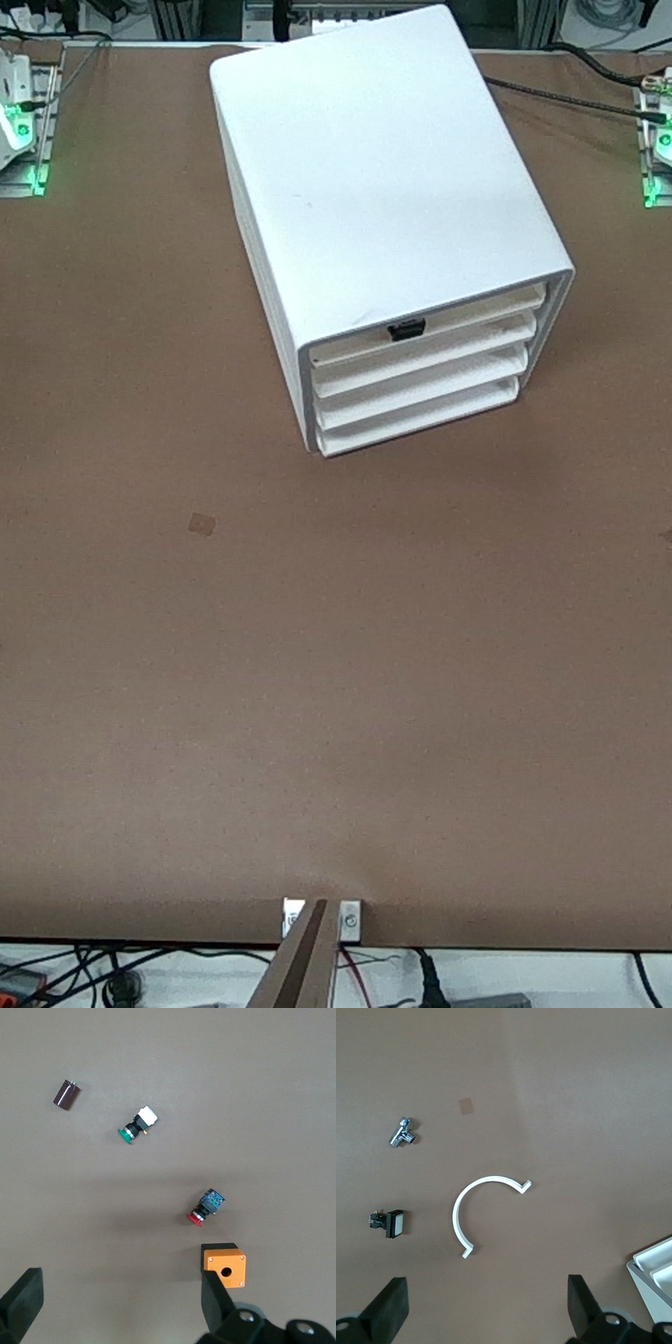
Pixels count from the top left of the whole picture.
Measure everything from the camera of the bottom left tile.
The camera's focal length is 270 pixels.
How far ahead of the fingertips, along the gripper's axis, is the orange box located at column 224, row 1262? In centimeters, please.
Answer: roughly 36.1 centimeters
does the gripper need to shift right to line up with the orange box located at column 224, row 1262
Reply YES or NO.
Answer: YES
